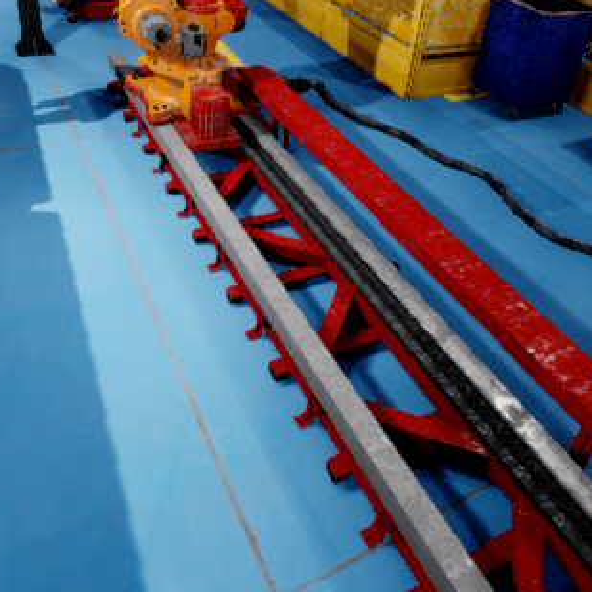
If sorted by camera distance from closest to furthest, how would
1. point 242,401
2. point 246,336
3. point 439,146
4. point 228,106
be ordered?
point 242,401 → point 246,336 → point 228,106 → point 439,146

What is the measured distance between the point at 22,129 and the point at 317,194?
2827mm

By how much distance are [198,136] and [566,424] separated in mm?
3198

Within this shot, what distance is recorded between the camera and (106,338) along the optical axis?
12.0 feet

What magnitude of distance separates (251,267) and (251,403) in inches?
29.4

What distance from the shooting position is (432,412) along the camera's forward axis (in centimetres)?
336

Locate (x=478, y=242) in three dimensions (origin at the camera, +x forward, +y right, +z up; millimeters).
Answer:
(4647, 1409, 435)

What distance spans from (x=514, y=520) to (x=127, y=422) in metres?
1.88

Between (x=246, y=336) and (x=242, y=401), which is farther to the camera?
(x=246, y=336)

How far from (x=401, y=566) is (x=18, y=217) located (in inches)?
130

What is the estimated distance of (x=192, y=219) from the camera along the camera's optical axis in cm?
455

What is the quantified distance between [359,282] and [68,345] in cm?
167

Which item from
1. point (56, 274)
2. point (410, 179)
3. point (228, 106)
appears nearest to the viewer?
point (56, 274)

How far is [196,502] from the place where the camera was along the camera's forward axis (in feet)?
9.85

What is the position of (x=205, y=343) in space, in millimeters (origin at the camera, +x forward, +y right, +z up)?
(3685, -506, -238)

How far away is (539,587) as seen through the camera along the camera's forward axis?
2661 millimetres

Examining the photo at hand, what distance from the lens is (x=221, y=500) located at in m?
3.02

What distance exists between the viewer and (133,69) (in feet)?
18.2

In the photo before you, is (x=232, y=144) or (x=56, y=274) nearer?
(x=56, y=274)

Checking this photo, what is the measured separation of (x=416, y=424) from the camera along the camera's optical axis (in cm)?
318

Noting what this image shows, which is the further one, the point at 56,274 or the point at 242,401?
the point at 56,274

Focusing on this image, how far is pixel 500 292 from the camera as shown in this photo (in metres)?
3.29

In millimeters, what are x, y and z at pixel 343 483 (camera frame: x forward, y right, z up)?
(3119, 239, -849)
